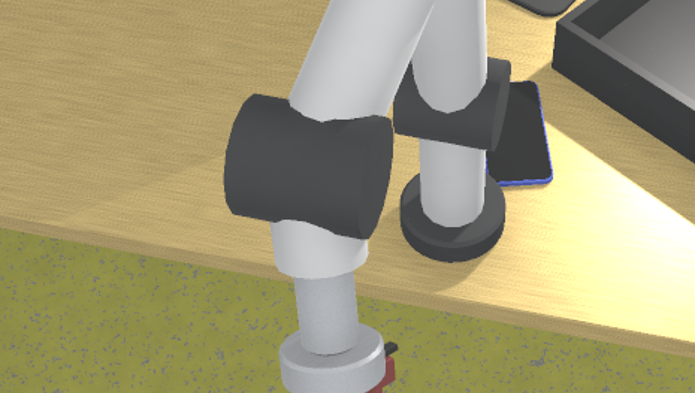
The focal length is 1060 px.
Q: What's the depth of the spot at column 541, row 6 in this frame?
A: 1.33 m.
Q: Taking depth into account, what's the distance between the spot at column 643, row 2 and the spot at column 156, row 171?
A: 0.64 m.
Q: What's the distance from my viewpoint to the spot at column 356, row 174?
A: 0.68 m.
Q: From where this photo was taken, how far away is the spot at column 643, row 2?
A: 1.32 m.
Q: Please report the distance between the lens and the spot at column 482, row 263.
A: 1.11 m.
